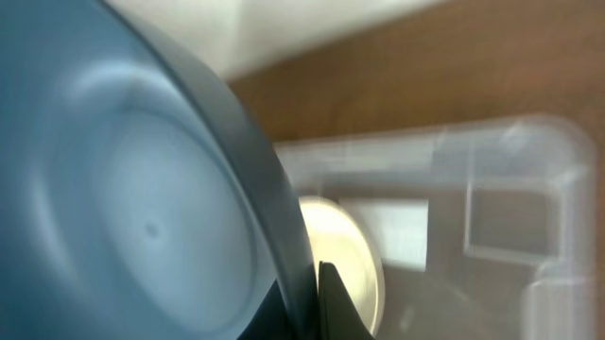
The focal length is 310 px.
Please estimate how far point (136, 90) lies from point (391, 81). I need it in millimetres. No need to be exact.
334 millimetres
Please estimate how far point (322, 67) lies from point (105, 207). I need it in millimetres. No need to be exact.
405 millimetres
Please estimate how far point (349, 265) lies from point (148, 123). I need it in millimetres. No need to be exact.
303 millimetres
